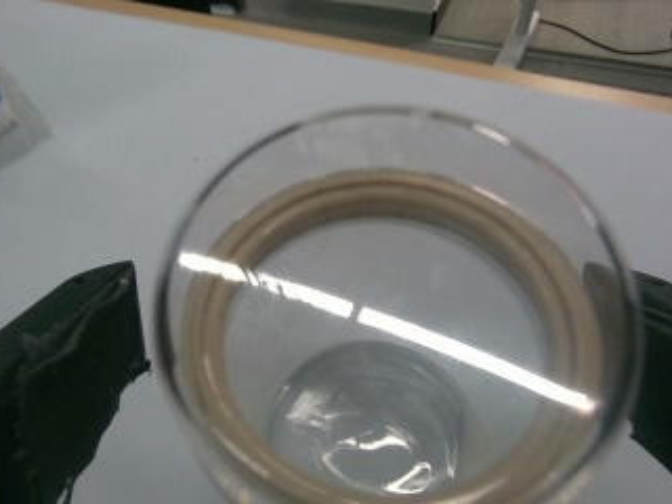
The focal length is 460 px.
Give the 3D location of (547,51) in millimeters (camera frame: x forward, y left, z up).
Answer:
(1461, -665, 633)

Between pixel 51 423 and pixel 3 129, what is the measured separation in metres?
0.258

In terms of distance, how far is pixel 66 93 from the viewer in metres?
0.302

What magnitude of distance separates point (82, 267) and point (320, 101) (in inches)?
6.53

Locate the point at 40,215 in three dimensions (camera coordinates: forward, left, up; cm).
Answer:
(23.5, 15.7, 2.0)

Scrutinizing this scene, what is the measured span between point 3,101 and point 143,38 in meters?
0.132

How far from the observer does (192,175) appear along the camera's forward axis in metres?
0.248

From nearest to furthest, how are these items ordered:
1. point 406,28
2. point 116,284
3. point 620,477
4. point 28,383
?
point 28,383
point 116,284
point 620,477
point 406,28

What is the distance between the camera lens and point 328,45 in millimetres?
347

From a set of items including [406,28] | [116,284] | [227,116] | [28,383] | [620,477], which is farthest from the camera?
[406,28]

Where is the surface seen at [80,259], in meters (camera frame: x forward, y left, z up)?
(0.217, 0.124, -0.004)

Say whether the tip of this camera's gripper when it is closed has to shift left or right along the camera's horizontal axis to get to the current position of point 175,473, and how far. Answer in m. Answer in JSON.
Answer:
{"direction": "left", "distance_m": 0.060}

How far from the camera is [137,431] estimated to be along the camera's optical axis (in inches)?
6.55

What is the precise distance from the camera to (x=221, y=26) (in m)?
0.370

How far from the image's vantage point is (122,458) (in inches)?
6.33

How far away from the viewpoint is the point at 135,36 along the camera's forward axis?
0.346 m

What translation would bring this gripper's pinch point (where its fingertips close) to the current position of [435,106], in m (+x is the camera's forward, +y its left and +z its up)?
(0.162, -0.055, 0.094)

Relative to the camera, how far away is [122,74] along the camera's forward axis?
0.314 m

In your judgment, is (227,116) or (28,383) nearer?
(28,383)

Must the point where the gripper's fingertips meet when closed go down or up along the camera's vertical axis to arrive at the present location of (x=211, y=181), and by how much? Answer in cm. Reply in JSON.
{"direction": "up", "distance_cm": 4.4}

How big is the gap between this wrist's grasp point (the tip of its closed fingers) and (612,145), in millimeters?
206

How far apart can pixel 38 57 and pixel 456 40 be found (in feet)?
4.702

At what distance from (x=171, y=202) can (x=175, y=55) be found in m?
0.150

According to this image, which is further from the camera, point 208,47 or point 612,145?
point 208,47

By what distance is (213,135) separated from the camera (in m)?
0.269

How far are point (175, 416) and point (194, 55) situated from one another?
0.265 metres

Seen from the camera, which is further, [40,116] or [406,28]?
[406,28]
